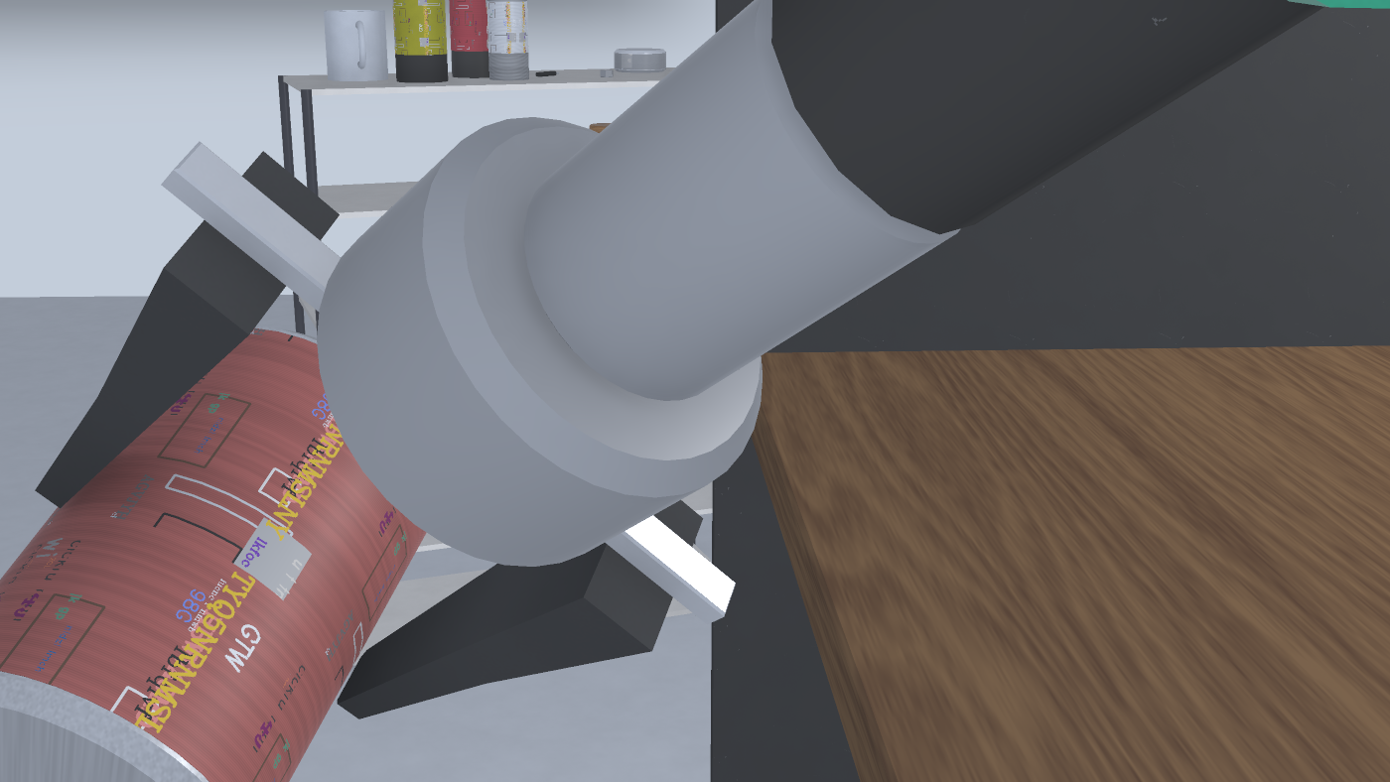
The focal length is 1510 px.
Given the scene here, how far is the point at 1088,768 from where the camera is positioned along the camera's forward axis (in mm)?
437

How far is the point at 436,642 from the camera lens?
0.318 metres

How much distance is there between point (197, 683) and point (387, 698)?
49 mm

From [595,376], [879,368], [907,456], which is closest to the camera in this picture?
[595,376]

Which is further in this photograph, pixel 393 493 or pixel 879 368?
pixel 879 368

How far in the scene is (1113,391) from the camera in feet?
2.711

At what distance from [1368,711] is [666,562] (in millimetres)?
297

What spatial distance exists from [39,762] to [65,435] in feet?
11.284

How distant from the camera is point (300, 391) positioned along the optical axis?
0.339m

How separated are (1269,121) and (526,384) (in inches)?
33.17

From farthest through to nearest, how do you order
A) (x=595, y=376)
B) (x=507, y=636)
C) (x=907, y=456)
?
(x=907, y=456) > (x=507, y=636) > (x=595, y=376)

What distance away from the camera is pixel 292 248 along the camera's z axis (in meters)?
0.253

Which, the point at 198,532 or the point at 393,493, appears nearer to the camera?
the point at 393,493

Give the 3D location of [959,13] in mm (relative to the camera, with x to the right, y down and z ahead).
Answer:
(30, -42, 169)

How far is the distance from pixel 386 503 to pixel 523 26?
2.002 m

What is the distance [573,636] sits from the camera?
0.927ft

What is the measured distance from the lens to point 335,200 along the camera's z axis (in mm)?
2257

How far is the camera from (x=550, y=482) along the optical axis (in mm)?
225

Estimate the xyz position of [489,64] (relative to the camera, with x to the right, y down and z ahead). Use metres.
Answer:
(-0.309, -0.493, 2.272)

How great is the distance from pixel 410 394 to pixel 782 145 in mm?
72

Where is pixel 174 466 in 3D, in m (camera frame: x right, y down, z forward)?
(-0.110, 0.016, 0.320)

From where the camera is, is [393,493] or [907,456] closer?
[393,493]

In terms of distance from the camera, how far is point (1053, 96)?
0.171 metres
